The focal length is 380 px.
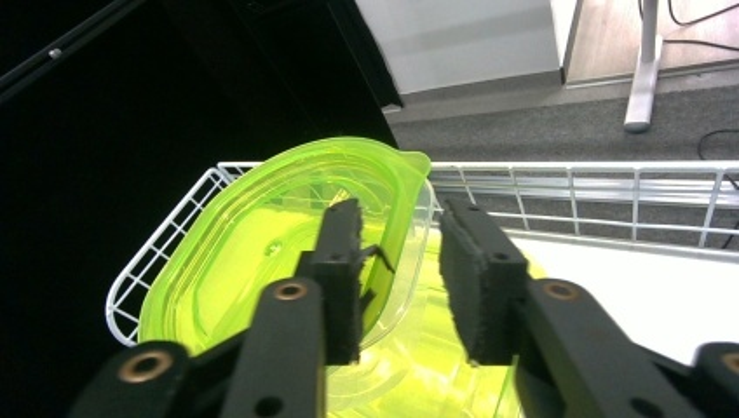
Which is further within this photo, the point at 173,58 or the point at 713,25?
the point at 713,25

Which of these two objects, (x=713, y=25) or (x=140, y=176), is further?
(x=713, y=25)

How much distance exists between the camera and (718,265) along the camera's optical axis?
160mm

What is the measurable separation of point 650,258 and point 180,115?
1238 millimetres

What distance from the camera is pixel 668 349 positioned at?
150 mm

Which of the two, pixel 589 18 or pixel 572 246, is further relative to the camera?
pixel 589 18

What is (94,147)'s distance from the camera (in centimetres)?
98.3

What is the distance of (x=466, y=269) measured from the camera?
84 millimetres

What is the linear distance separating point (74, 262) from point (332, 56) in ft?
3.091

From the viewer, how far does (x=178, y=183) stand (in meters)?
1.164

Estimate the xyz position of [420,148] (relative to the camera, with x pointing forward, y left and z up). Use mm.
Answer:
(1725, -237, 271)

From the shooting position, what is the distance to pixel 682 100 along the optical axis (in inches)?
50.24

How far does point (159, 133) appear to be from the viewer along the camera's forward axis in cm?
110.6

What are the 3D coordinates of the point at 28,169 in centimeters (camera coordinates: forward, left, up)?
(88.6, 80.1, 9.1)

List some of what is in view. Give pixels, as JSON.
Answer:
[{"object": "white wire basket", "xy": [565, 185]}, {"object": "lime-green see-through box", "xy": [436, 366]}]

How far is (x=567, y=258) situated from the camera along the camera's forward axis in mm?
191

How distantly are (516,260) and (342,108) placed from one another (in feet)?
4.491

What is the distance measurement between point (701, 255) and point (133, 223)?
48.33 inches
